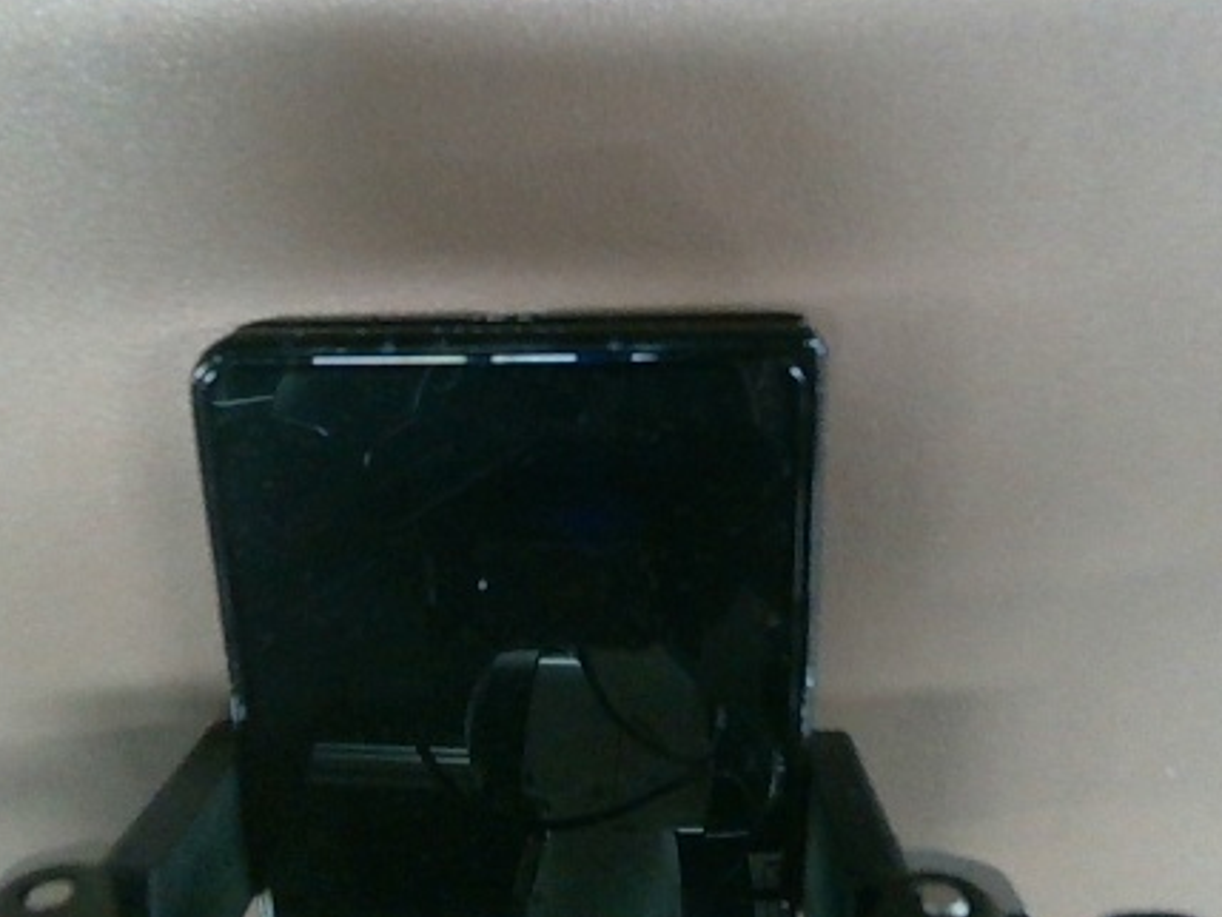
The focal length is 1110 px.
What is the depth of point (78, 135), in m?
0.12
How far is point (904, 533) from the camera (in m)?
0.14
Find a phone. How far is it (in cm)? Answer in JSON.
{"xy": [511, 539], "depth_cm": 12.8}
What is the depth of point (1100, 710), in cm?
15.2
